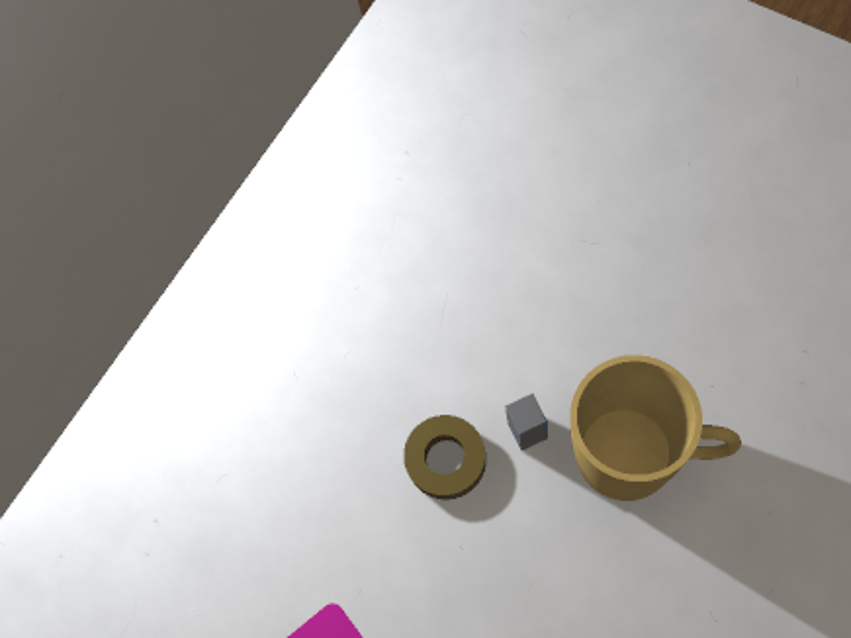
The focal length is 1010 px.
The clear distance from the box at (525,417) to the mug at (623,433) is 1.9 cm.
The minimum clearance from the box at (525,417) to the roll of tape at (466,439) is 2.5 cm.
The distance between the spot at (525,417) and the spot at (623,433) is 9.3 cm.
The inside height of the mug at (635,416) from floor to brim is 10.5 cm.
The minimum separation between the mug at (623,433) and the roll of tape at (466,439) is 7.0 cm.
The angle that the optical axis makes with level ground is 68 deg.
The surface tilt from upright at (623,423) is 90 deg.
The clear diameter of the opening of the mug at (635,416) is 8.2 cm.
